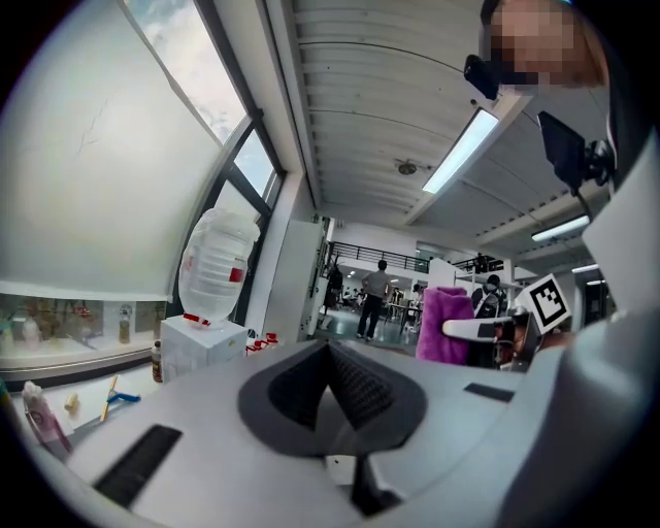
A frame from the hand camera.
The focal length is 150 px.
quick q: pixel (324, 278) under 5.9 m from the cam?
yes
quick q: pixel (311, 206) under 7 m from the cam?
yes
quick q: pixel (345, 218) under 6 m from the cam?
yes
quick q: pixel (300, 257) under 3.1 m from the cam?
yes
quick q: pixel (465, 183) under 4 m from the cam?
yes
